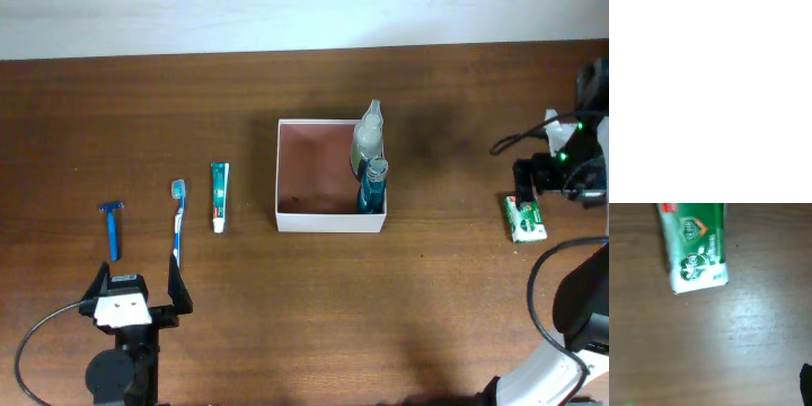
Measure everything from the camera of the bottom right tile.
The axial distance from the jaws to the green soap box at (693,245) is 11 cm.
Getting the TCP in line with the green soap box at (693,245) takes 1 cm to the right and 5 cm up.
